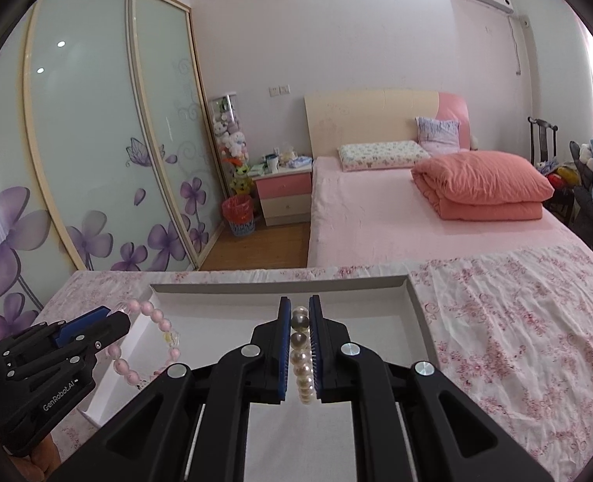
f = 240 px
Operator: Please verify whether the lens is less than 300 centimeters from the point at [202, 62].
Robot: yep
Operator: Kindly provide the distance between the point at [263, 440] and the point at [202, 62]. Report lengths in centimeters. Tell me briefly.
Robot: Measured in 3D, the distance from the point at [263, 440] to the point at [202, 62] is 244.5 centimeters.
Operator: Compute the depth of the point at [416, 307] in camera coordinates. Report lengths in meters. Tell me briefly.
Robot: From the lens, the point at [416, 307] is about 0.201 meters away.
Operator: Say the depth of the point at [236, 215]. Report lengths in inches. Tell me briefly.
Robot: The range from the camera to the point at [236, 215] is 73.2 inches.
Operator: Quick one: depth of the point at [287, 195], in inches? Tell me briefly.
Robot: The z-distance from the camera to the point at [287, 195] is 73.1 inches.
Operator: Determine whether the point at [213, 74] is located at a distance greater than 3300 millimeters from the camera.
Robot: nope
